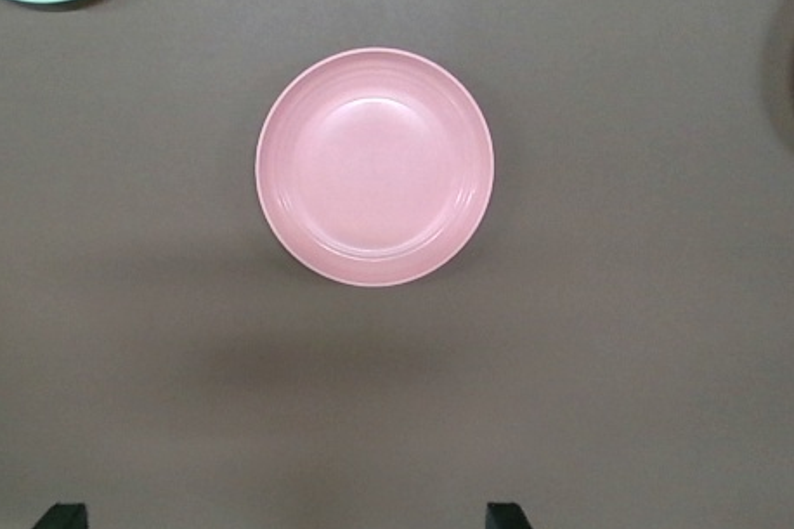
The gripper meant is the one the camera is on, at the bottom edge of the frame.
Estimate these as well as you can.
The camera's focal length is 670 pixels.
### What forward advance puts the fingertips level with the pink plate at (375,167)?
426 millimetres

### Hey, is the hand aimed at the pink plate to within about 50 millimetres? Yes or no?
no

